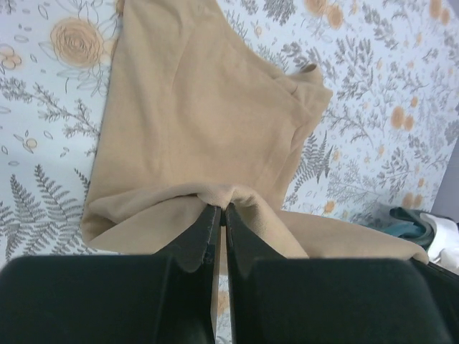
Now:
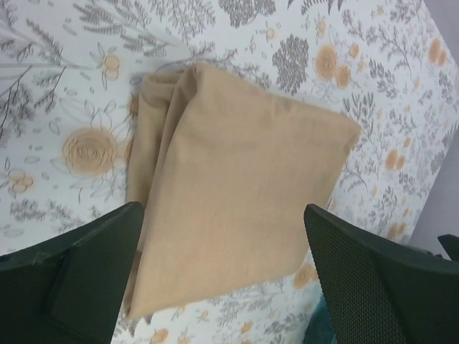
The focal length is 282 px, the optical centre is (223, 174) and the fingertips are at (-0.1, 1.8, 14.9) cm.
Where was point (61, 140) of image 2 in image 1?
[49, 26]
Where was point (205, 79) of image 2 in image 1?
out of view
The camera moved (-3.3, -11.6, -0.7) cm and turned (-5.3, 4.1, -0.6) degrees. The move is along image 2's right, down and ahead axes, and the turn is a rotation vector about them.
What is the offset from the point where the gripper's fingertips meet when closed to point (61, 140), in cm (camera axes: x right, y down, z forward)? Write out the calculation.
In image 1: (49, 26)
Lens distortion: small
Corrected for the turn = (49, 26) rotated by (5.3, -4.1, 0.6) degrees = (10, -20)
Shift in y = -20 - 140 = -160 px
Pixels from centre = -20 - 174 = -194 px
Depth = (focal length × move down - pixels from centre × move ahead) / shift = (282 × (-11.6) - (-194) × (-0.7)) / (-160) = (-3271.2 - 135.8) / (-160) = -3407 / (-160) = 21.3 cm
Right of the camera ≈ -12.4 cm
Down from the camera ≈ -2.6 cm
Offset = (right, down, depth) - fingertips = (-12.4, -2.6, 21.3) - (-0.1, 1.8, 14.9) = (-12.3, -4.4, 6.4) cm
Between the fingers? no
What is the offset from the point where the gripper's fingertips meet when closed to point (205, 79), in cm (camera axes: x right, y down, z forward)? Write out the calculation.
In image 1: out of view, so can't triangulate
Depth by eye ≈ 20.6 cm
Right of the camera = (x - centre x) × depth / focal length = (205 - 223) × 20.6 / 282 = -1.3 cm
Down from the camera = (y - centre y) × depth / focal length = (79 - 174) × 20.6 / 282 = -6.9 cm
Offset = (right, down, depth) - fingertips = (-1.3, -6.9, 20.6) - (-0.1, 1.8, 14.9) = (-1.2, -8.7, 5.7) cm
Between the fingers? no
